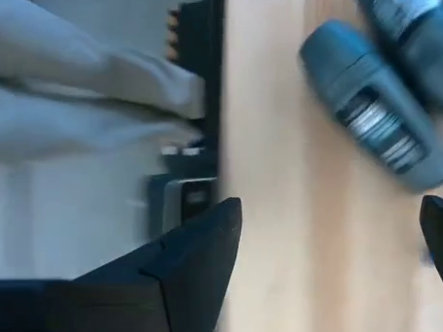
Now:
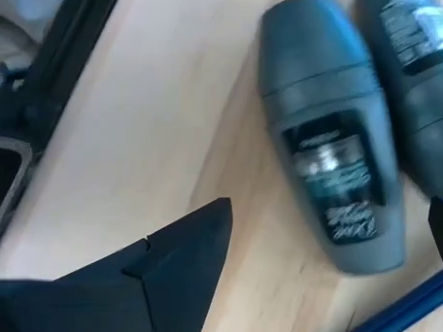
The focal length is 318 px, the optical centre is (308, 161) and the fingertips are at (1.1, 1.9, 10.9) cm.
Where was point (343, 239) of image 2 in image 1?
[400, 169]
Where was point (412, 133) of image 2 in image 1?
[420, 78]
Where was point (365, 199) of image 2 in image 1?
[403, 137]
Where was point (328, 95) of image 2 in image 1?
[352, 82]
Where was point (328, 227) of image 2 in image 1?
[387, 165]
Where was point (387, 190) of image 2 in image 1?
[413, 126]
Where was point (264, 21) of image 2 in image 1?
[303, 55]
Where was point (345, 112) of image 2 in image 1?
[365, 87]
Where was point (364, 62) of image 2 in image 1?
[366, 53]
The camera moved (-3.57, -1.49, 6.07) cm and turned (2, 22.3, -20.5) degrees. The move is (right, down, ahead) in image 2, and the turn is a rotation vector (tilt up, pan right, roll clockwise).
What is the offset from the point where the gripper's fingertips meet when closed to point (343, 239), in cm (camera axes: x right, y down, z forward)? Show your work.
Match in image 1: (400, 169)
Lens distortion: small
Corrected for the turn = (400, 169) rotated by (-2, -22.3, 20.5) degrees = (266, 189)
Shift in x = 266 - 343 = -77 px
Pixels from centre = 266 - 308 = -42 px
Depth = (focal length × move right - pixels from centre × move ahead) / shift = (318 × (-3.57) - (-42) × 6.07) / (-77) = (-1135.26 - (-254.94)) / (-77) = -880.32 / (-77) = 11.4 cm
Right of the camera = (x - centre x) × depth / focal length = (343 - 308) × 11.4 / 318 = 1.3 cm
Down from the camera = (y - centre y) × depth / focal length = (239 - 161) × 11.4 / 318 = 2.8 cm
Offset = (right, down, depth) - fingertips = (1.3, 2.8, 11.4) - (1.1, 1.9, 10.9) = (0.2, 0.9, 0.5) cm
Between the fingers? maybe
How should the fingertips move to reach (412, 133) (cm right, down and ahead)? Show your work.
Match in image 1: (420, 78)
Lens distortion: small
Corrected for the turn = (420, 78) rotated by (-2, -22.3, 20.5) degrees = (312, 115)
Shift in x = 312 - 412 = -100 px
Pixels from centre = 312 - 308 = 4 px
Depth = (focal length × move right - pixels from centre × move ahead) / shift = (318 × (-3.57) - 4 × 6.07) / (-100) = (-1135.26 - 24.28) / (-100) = -1159.54 / (-100) = 11.6 cm
Right of the camera = (x - centre x) × depth / focal length = (412 - 308) × 11.6 / 318 = 3.8 cm
Down from the camera = (y - centre y) × depth / focal length = (133 - 161) × 11.6 / 318 = -1.0 cm
Offset = (right, down, depth) - fingertips = (3.8, -1.0, 11.6) - (1.1, 1.9, 10.9) = (2.7, -2.9, 0.7) cm
Between the fingers? no
